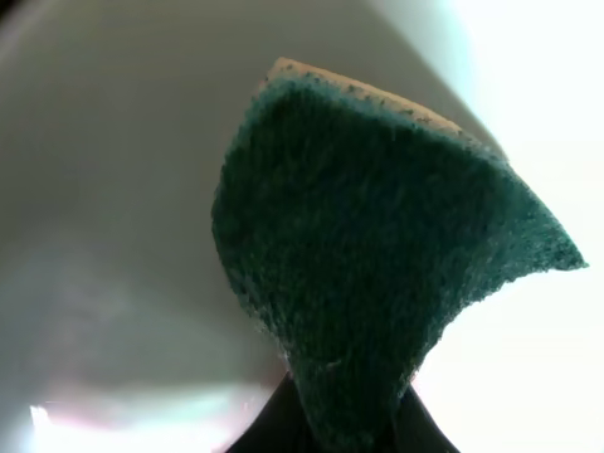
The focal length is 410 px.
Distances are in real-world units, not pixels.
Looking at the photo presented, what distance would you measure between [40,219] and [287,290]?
4.8cm

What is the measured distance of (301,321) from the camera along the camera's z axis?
71 millimetres

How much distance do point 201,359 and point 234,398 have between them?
1.3 centimetres

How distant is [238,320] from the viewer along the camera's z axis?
9.4 centimetres

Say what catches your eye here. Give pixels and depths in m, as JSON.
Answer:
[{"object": "sponge", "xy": [378, 252], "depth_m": 0.070}]

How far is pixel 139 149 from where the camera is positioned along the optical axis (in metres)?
0.08

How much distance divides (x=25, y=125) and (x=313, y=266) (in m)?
0.05

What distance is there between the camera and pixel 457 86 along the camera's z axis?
8.6 centimetres

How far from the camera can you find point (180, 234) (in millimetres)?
88

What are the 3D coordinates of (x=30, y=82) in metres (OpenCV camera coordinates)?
(-0.044, -0.024, 0.072)

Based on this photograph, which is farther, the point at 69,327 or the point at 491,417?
the point at 491,417

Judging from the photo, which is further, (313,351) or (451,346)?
(451,346)

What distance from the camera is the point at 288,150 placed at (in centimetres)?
7.2

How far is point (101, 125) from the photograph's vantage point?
77 millimetres

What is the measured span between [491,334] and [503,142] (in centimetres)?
4.9

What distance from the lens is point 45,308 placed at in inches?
3.35

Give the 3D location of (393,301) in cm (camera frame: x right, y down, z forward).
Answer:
(1.6, 1.3, 7.0)
